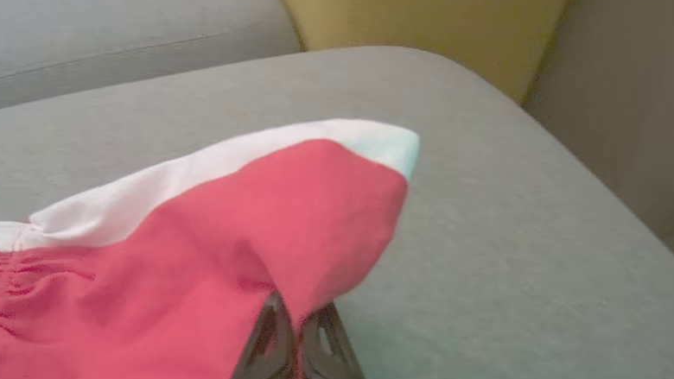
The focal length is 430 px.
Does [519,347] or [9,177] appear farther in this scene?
[9,177]

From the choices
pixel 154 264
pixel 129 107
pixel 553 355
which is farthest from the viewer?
pixel 129 107

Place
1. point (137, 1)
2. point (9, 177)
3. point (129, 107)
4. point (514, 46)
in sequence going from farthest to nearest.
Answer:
point (514, 46)
point (137, 1)
point (129, 107)
point (9, 177)

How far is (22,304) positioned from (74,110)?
23.0 centimetres

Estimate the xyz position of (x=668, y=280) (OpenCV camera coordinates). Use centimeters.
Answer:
(17.4, 4.8, 23.2)

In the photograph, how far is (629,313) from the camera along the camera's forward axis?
21.3 centimetres

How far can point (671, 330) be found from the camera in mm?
208

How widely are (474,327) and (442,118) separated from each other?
17.3cm

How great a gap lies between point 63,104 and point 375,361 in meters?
0.302

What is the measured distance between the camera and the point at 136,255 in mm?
124

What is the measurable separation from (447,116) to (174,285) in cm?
25.9

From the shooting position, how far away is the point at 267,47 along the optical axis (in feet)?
1.746

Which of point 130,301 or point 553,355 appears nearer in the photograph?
point 130,301

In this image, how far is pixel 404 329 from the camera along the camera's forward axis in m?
0.193

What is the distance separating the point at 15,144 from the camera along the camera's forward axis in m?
0.274

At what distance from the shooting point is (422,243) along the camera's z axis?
23.3 cm

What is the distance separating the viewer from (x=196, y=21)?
496mm

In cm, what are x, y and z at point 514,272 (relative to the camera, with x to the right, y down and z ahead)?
(9.1, 4.3, 22.5)

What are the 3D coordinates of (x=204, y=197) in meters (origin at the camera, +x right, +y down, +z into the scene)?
(-0.037, 0.002, 0.118)

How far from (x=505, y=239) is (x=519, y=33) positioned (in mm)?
415

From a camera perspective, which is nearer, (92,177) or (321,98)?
(92,177)

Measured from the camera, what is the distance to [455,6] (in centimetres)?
51.4
